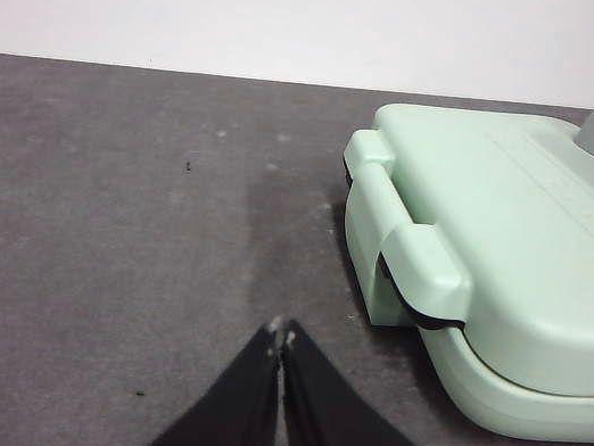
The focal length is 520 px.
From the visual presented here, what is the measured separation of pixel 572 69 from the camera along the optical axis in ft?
2.44

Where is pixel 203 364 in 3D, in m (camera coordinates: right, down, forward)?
(-0.049, 0.074, 0.270)

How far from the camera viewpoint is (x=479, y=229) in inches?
9.95

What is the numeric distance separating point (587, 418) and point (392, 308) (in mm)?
107

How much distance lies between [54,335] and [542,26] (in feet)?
2.32

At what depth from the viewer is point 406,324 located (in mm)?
311

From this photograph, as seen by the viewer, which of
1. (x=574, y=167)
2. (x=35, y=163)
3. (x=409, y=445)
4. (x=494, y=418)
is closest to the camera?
(x=409, y=445)

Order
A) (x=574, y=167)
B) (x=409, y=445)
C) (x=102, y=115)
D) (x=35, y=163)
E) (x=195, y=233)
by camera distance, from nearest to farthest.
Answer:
(x=409, y=445)
(x=574, y=167)
(x=195, y=233)
(x=35, y=163)
(x=102, y=115)

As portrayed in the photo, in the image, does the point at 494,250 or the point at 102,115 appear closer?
the point at 494,250

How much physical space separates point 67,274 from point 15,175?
0.14 m

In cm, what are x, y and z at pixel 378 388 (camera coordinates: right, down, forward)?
(4.2, 8.6, 27.3)

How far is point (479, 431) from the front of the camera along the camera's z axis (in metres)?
0.26

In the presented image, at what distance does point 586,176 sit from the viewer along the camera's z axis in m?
0.32

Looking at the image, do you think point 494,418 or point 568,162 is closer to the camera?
point 494,418

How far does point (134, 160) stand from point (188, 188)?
6.6cm

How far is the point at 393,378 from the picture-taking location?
0.919 ft

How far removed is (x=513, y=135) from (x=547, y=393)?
20.9 cm

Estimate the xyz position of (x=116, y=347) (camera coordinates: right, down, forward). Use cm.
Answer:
(-9.5, 6.6, 27.2)

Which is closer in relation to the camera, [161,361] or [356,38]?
[161,361]

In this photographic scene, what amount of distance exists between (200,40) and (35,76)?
20.4cm

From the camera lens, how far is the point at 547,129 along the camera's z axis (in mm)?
391

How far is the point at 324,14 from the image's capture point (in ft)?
2.18

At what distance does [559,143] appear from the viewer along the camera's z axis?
366mm
